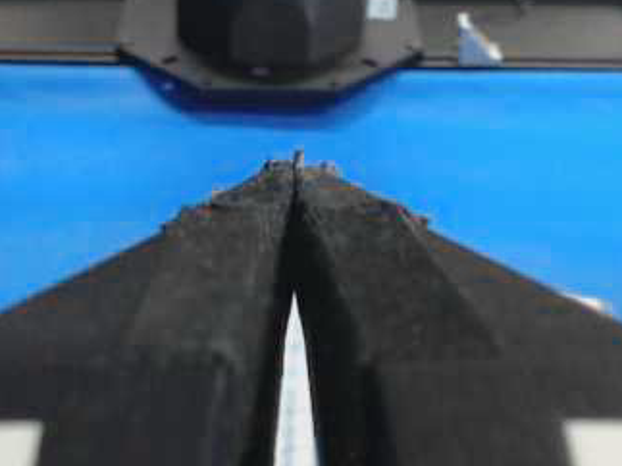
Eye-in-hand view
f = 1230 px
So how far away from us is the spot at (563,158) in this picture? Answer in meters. About 0.783 m from the camera.
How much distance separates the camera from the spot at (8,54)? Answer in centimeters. About 87.8 cm from the camera.
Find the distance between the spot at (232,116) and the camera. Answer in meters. Its depth is about 0.811 m.
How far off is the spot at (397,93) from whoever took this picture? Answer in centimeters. 84.6 cm.
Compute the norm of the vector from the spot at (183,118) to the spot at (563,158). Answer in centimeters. approx 24.6 cm
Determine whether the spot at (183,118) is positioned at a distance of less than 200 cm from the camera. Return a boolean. True
